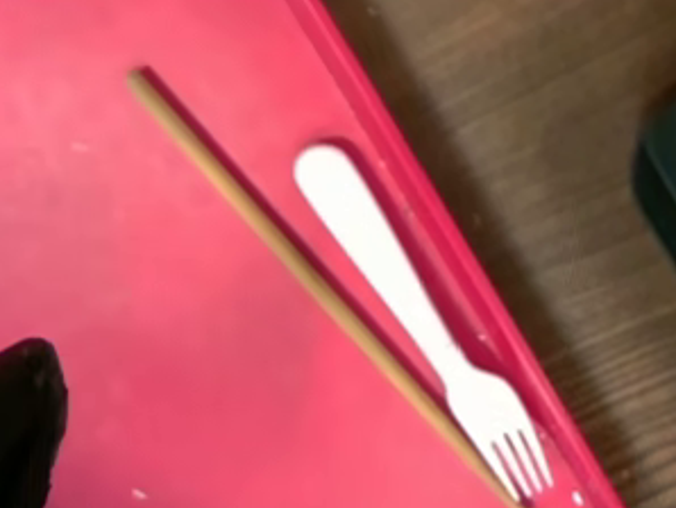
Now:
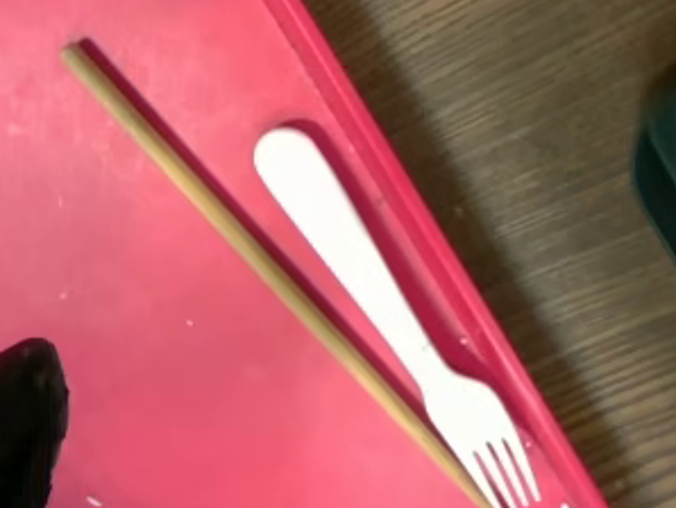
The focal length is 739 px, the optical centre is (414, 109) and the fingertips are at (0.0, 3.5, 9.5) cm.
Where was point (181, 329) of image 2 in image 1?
[223, 329]
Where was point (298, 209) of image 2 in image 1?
[333, 218]
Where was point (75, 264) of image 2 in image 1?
[129, 269]
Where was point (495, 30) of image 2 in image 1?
[509, 59]
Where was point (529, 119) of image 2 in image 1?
[539, 137]
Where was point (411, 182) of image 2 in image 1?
[437, 193]
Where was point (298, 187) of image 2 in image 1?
[334, 198]
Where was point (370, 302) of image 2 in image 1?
[399, 303]
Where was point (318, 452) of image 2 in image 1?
[349, 444]
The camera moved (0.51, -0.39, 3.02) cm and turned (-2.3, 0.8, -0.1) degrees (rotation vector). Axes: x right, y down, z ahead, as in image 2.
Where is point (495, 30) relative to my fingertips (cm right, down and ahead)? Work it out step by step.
Same point in image 1: (509, 59)
Lens distortion: small
Corrected for the turn = (509, 59) rotated by (2.3, -0.8, 0.1) degrees = (499, 29)
Shift in x = 499 - 495 = 4 px, too small to triangulate
Depth ≈ 23.0 cm
Right of the camera = (x - centre x) × depth / focal length = (495 - 414) × 23.0 / 739 = 2.5 cm
Down from the camera = (y - centre y) × depth / focal length = (30 - 109) × 23.0 / 739 = -2.5 cm
Offset = (right, down, depth) - fingertips = (2.5, -2.5, 23.0) - (0.0, 3.5, 9.5) = (2.5, -6.0, 13.5) cm
Between the fingers? no
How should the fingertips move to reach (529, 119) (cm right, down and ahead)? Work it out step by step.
Same point in image 1: (539, 137)
Lens distortion: small
Corrected for the turn = (539, 137) rotated by (2.3, -0.8, 0.1) degrees = (528, 107)
Shift in y = 107 - 119 = -12 px
Pixels from centre = 107 - 109 = -2 px
Depth = (focal length × move down - pixels from centre × move ahead) / shift = (739 × (-0.39) - (-2) × 3.02) / (-12) = (-288.21 - (-6.04)) / (-12) = -282.17 / (-12) = 23.5 cm
Right of the camera = (x - centre x) × depth / focal length = (529 - 414) × 23.5 / 739 = 3.7 cm
Down from the camera = (y - centre y) × depth / focal length = (119 - 109) × 23.5 / 739 = 0.3 cm
Offset = (right, down, depth) - fingertips = (3.7, 0.3, 23.5) - (0.0, 3.5, 9.5) = (3.7, -3.2, 14.0) cm
Between the fingers? no
